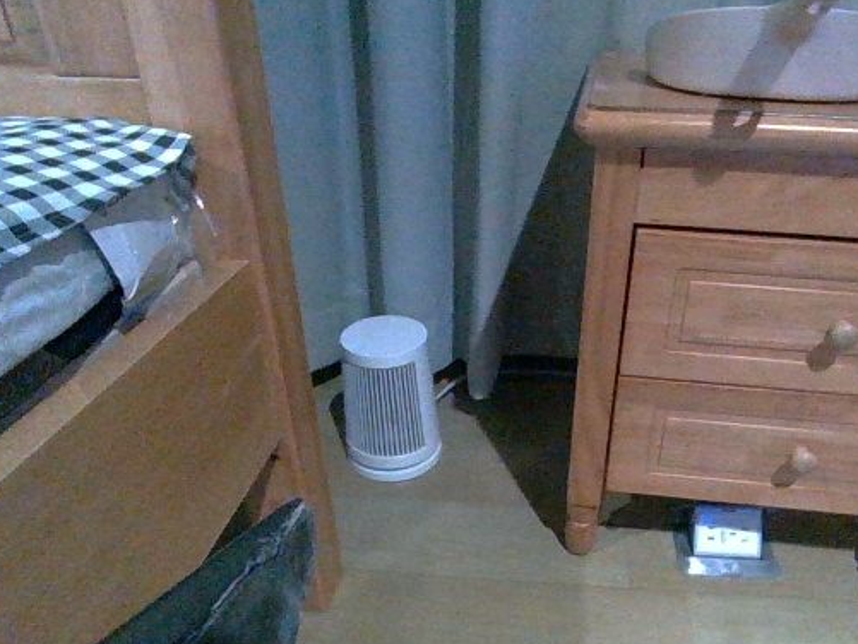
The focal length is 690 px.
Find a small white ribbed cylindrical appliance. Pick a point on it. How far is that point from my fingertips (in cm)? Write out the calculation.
Where the fingertips would meet: at (583, 530), depth ≈ 10.2 cm
Small white ribbed cylindrical appliance: at (391, 394), depth ≈ 88.0 cm
Forward = object depth − fingertip depth = 88.0 − 10.2 = 77.8 cm
Right of the fingertips ≈ -17.9 cm
Down from the fingertips ≈ -1.0 cm
Distance = √(forward² + right² + down²) = √(77.8² + (-17.9)² + (-1.0)²) = 79.8 cm
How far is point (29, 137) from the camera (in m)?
0.42
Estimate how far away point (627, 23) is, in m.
0.81
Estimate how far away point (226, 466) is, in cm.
48.7
